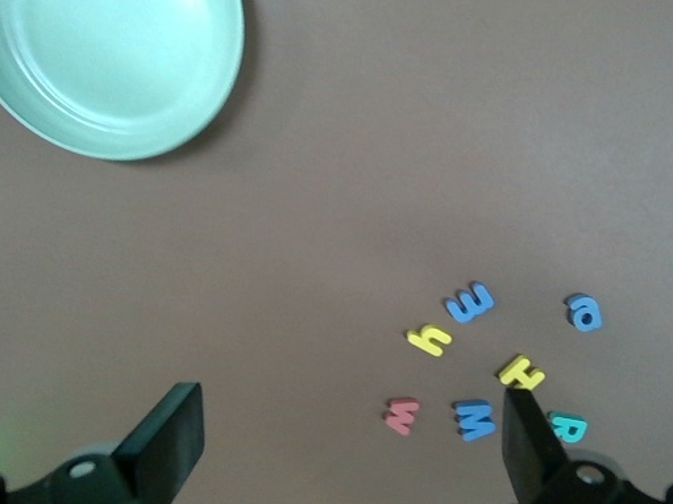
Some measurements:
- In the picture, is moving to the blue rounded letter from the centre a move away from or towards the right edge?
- towards
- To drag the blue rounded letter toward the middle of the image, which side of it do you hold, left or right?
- left
